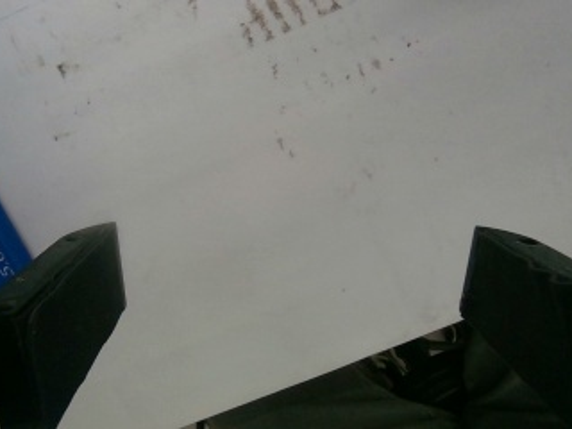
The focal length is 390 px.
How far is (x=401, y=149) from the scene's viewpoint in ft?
0.842

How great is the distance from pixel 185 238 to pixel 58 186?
0.295 feet

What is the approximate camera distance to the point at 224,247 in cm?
25.8

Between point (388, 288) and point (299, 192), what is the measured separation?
9.1 cm

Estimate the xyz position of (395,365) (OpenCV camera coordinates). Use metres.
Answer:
(0.159, 0.221, 0.580)

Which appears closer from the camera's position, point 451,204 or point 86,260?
point 86,260

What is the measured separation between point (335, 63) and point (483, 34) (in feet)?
0.304

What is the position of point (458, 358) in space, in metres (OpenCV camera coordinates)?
(0.227, 0.191, 0.533)

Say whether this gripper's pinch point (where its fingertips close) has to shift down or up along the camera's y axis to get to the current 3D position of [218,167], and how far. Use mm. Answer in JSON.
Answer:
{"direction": "up", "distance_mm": 38}

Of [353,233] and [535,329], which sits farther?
[353,233]

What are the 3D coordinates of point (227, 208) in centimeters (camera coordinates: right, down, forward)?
(-3.9, -0.4, 25.4)

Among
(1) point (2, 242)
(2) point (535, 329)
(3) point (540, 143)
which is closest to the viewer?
(2) point (535, 329)

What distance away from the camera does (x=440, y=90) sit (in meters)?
0.252

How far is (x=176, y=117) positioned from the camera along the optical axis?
0.241 m

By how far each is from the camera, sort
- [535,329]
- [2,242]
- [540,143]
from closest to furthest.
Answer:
1. [535,329]
2. [2,242]
3. [540,143]

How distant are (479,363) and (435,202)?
33.6 centimetres

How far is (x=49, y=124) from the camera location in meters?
0.235

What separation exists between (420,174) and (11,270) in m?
0.264

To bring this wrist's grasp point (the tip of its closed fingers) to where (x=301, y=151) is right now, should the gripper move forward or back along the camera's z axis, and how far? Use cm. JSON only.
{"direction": "forward", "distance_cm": 13.8}

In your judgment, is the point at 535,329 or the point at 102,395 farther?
the point at 102,395

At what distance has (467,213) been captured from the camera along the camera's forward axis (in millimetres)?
268

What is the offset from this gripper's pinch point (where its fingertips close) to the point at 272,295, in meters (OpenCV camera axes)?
(-0.009, 0.048, 0.153)

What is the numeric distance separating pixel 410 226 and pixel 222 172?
0.425 ft

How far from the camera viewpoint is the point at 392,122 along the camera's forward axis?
253 mm

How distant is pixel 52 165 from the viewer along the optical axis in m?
0.239

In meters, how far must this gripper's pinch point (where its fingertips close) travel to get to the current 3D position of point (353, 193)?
0.153

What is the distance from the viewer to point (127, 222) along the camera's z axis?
0.250 m
